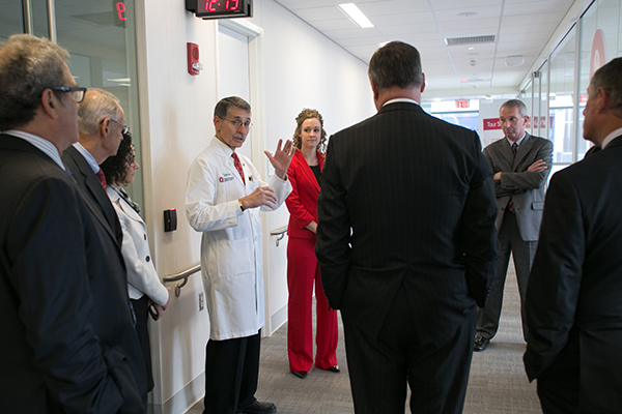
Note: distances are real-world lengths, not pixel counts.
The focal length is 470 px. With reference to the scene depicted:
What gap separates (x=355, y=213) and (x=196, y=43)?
1980 mm

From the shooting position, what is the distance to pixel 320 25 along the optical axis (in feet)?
19.1

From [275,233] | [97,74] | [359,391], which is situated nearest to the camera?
[359,391]

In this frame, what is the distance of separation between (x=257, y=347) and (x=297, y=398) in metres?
0.55

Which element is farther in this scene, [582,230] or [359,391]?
[359,391]

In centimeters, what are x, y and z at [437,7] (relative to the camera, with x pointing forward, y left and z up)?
(536, -144, 227)

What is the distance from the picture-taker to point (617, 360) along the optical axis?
1372 millimetres

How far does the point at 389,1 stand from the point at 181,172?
335 centimetres

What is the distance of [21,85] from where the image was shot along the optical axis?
1.09m

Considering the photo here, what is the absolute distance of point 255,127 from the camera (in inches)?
164

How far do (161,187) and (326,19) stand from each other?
3673mm

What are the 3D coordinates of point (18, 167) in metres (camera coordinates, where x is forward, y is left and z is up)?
(1.06, 0.66, 0.09)

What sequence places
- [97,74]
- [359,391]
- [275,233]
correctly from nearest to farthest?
1. [359,391]
2. [97,74]
3. [275,233]

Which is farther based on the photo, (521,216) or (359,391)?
(521,216)

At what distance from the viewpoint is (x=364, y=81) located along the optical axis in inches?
349

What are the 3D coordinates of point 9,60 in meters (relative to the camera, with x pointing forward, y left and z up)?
(1.09, 0.70, 0.34)

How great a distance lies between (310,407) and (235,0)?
8.36ft

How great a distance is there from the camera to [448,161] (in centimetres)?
156

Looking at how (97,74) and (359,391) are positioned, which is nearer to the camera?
(359,391)

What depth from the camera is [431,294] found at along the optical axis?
158 cm

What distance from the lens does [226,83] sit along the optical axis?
3719 mm

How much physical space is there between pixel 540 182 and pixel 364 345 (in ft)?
7.74

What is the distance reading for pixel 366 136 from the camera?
162cm
